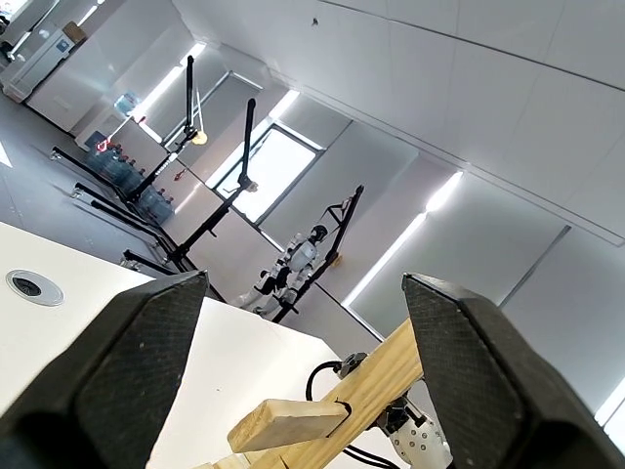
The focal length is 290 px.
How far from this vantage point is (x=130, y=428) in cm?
6.0

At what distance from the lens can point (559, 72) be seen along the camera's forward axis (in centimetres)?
163.0

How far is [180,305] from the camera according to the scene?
0.263ft

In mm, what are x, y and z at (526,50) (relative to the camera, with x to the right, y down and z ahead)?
(1211, -1160, 1662)

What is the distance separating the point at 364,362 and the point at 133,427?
229mm

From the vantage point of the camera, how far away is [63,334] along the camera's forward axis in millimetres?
312

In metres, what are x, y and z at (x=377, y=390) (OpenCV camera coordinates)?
(0.055, 0.113, 0.250)

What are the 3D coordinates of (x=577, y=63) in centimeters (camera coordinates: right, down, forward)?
(139.4, -100.9, 153.3)

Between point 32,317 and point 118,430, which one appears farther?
point 32,317

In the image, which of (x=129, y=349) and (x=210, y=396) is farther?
(x=210, y=396)

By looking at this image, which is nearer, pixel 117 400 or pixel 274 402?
pixel 117 400

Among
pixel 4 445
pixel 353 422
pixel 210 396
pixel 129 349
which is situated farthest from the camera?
pixel 210 396

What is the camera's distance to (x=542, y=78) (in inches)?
67.57

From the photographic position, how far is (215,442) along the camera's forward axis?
1.130 feet

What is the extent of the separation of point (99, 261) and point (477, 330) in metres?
0.587

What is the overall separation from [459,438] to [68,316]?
41.5cm

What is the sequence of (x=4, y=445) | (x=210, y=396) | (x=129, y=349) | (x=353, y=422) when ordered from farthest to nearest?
(x=210, y=396)
(x=353, y=422)
(x=129, y=349)
(x=4, y=445)

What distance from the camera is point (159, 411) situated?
0.233 ft

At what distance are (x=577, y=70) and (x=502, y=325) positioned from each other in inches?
89.20

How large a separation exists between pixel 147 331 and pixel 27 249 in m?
0.459

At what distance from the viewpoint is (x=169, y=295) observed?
2.93 inches

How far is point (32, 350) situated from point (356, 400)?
29.5 cm

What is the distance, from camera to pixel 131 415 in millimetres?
60
